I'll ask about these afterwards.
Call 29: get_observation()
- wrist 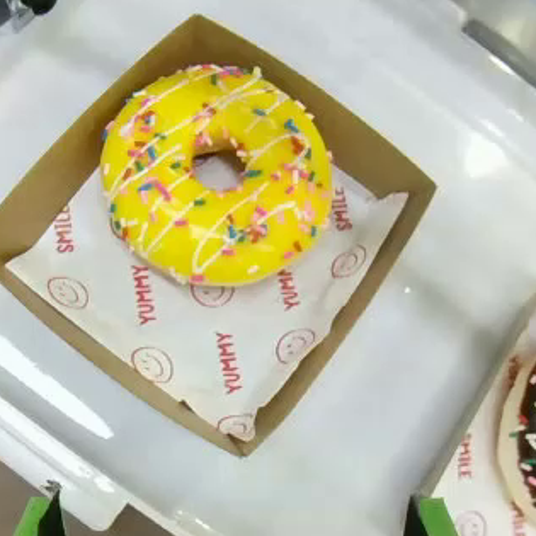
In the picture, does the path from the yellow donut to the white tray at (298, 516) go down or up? down
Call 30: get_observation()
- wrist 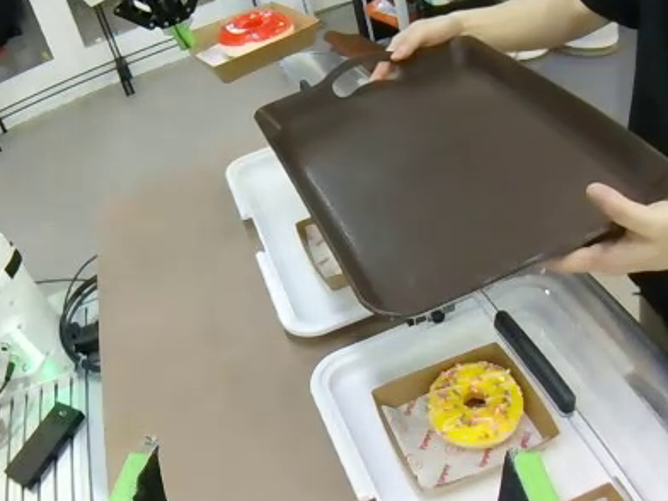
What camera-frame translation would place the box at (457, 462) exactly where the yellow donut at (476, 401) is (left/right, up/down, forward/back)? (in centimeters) right: 2.3, then up: 5.4, then forward: 2.4
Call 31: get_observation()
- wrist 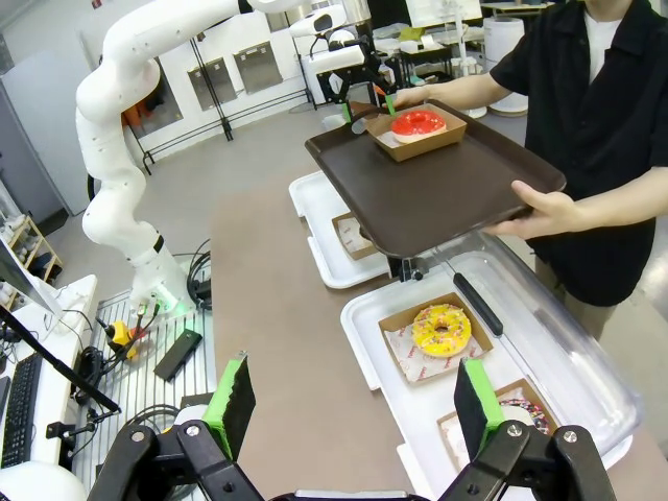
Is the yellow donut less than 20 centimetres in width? yes
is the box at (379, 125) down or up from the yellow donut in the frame up
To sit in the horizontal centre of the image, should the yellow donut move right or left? left
